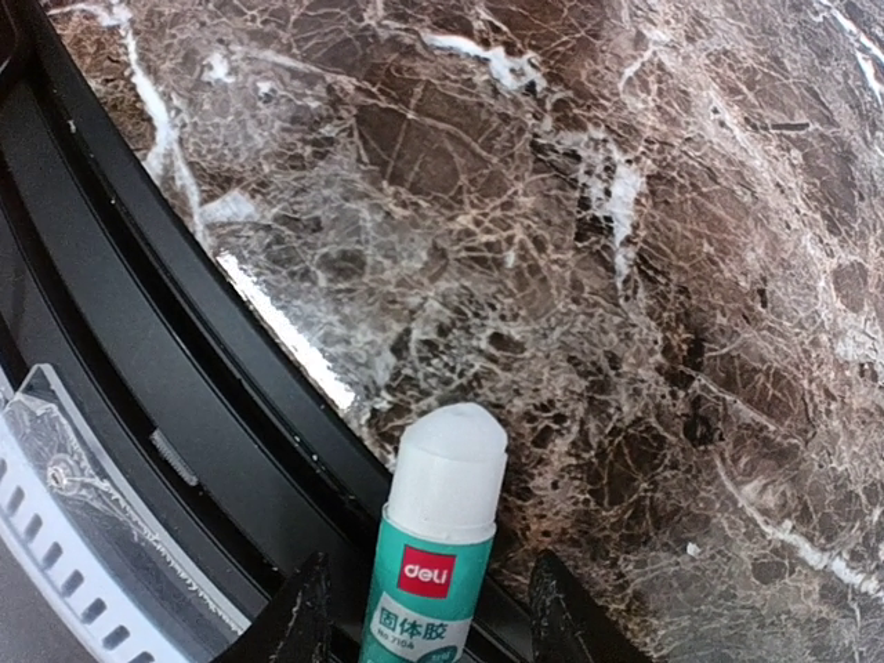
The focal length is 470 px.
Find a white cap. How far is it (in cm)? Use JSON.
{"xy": [452, 449], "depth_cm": 8.3}
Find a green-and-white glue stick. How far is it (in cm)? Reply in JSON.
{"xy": [437, 525], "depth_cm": 8.1}
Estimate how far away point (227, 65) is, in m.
0.104
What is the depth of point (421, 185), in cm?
10.3
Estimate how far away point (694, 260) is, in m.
0.101
